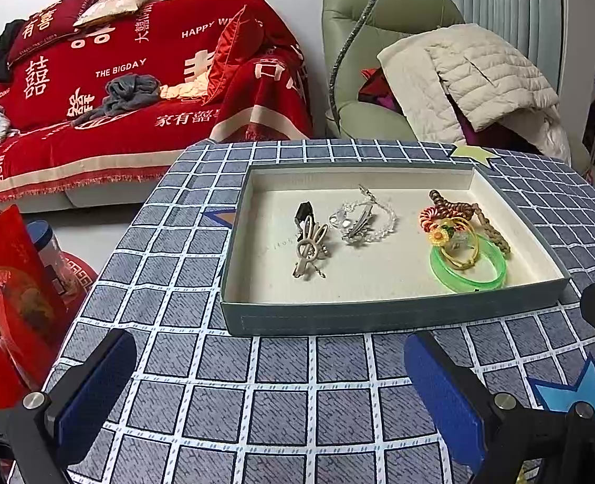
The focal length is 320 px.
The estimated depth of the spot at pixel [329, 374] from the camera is 199 millimeters.
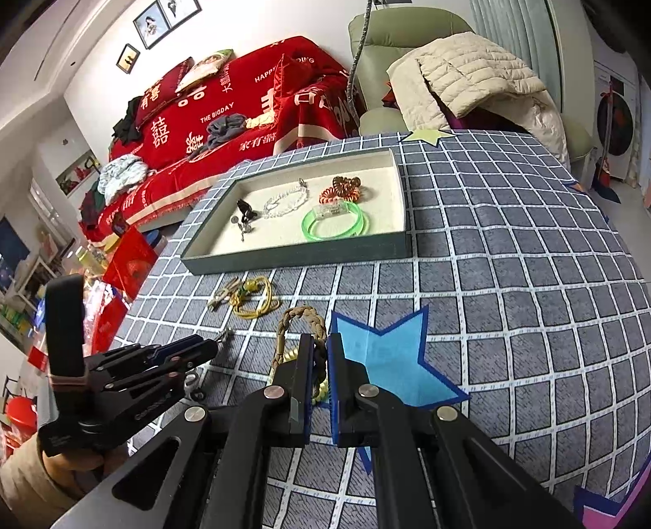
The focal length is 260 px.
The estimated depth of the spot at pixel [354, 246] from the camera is 251 millimeters.
